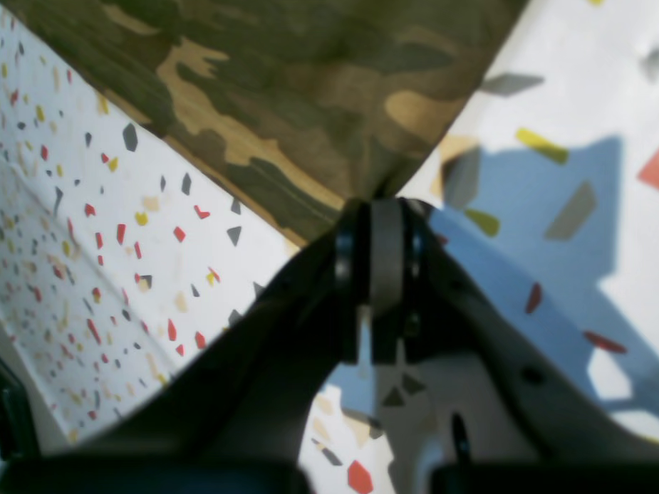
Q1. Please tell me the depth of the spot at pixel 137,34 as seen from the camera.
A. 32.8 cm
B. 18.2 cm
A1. B.

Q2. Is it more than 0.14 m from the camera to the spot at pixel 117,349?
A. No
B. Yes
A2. B.

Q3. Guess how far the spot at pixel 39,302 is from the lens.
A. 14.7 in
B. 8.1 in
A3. A.

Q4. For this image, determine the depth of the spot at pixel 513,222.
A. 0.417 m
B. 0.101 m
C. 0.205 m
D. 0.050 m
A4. B.

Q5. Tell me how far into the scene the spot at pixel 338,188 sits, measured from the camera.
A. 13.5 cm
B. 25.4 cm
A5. A.

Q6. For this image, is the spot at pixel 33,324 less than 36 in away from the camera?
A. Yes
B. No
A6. A.

